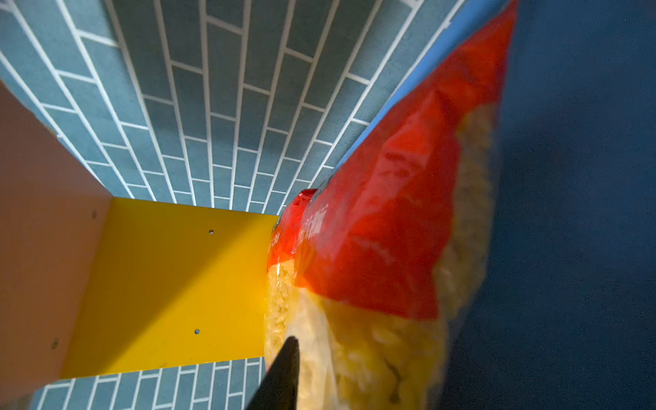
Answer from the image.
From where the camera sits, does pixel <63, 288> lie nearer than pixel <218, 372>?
Yep.
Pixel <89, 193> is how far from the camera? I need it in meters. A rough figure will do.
Approx. 0.26 m.
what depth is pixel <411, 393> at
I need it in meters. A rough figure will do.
Approx. 0.06 m.
